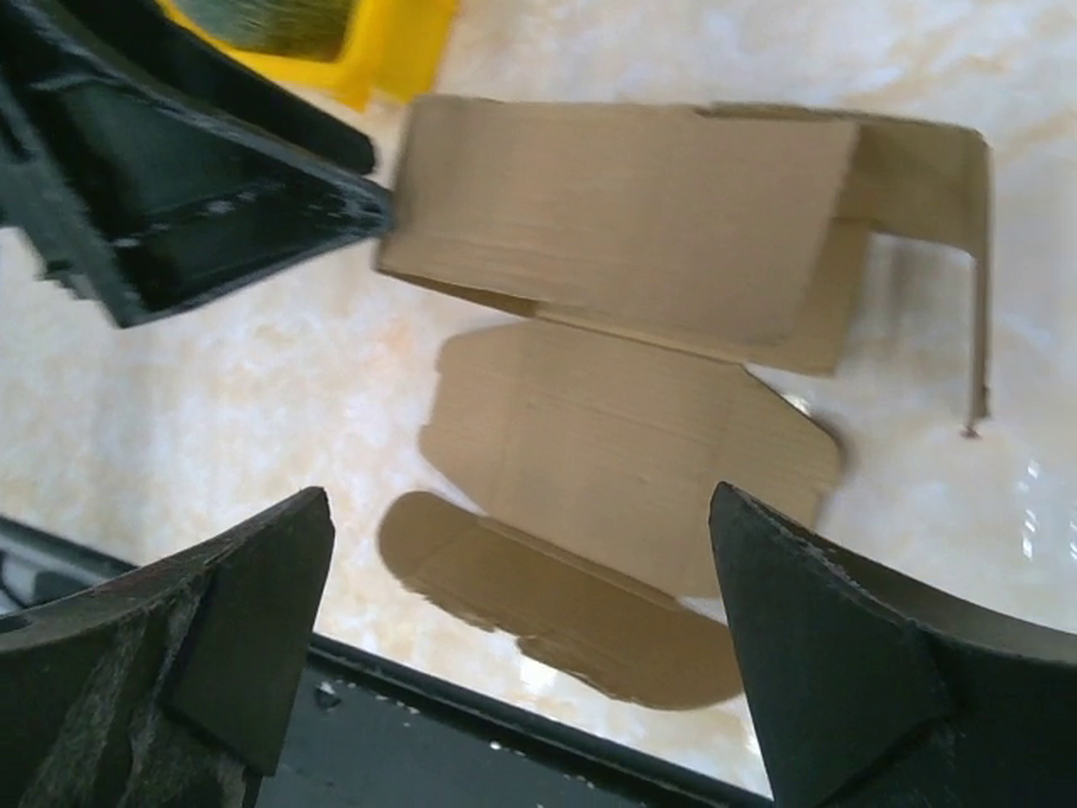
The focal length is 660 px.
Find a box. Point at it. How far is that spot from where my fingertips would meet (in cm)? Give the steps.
Where the fingertips would meet: at (521, 499), depth ≈ 14.9 cm
Box: at (675, 244), depth ≈ 16.7 cm
Forward = object depth - fingertip depth = 16.7 - 14.9 = 1.8 cm
Right of the fingertips ≈ 3.9 cm
Down from the fingertips ≈ -6.2 cm
Total distance = √(forward² + right² + down²) = √(1.8² + 3.9² + (-6.2)²) = 7.5 cm
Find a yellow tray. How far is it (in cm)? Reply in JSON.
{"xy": [394, 41], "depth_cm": 31.5}
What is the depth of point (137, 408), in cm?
50.1
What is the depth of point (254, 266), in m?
0.20
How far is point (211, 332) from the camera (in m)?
0.45
